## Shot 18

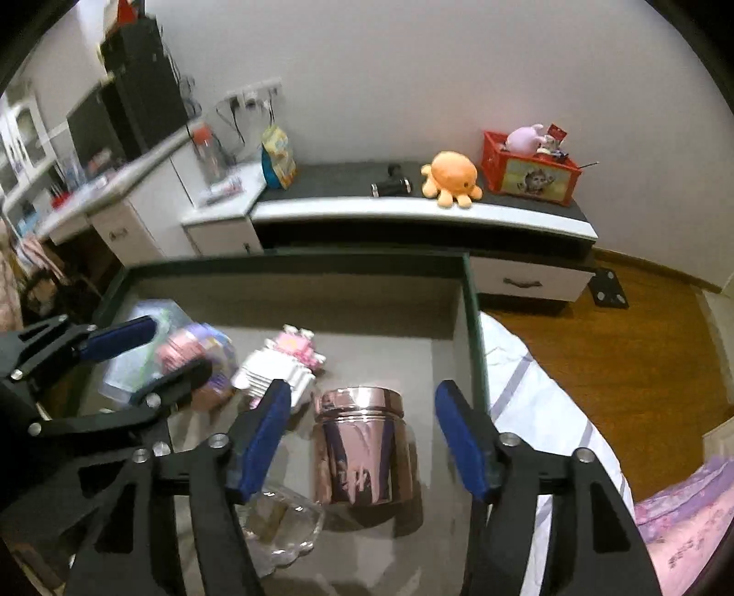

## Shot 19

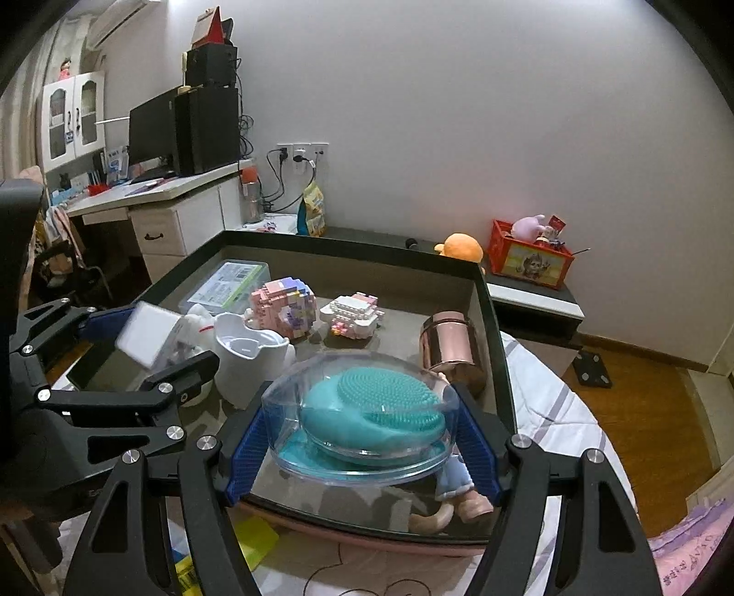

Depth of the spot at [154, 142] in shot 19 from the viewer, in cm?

95.5 centimetres

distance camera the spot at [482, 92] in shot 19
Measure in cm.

75.8 centimetres

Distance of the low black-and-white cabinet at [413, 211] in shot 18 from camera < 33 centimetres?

Nope

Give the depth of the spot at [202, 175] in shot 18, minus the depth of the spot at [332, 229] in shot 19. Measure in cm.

-31.7 centimetres

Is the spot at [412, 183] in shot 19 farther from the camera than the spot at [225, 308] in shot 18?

Yep

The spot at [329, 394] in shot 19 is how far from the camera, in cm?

9.3 centimetres

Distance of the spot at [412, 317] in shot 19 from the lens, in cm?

26.6 centimetres

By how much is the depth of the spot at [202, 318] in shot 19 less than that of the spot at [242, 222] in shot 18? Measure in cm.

66.4 centimetres

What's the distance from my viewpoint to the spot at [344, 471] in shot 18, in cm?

10.2 centimetres

